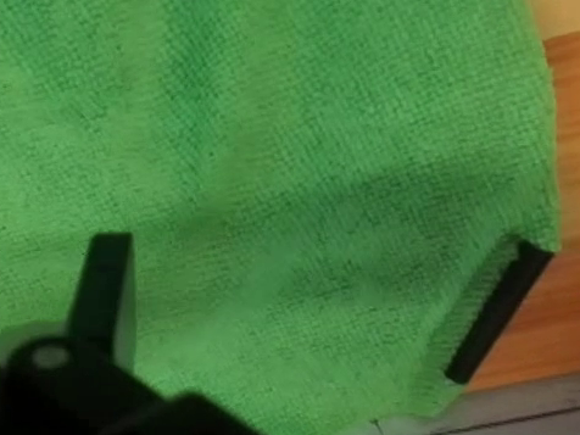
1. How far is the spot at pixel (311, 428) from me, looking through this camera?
Roughly 300 millimetres.
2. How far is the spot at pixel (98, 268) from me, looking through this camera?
Roughly 139 millimetres.
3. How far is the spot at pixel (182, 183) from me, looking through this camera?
Roughly 252 millimetres.
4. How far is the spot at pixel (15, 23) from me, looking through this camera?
Roughly 226 millimetres.
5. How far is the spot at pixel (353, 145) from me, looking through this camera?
Roughly 243 millimetres.
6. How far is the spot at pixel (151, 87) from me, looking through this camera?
Roughly 236 millimetres.
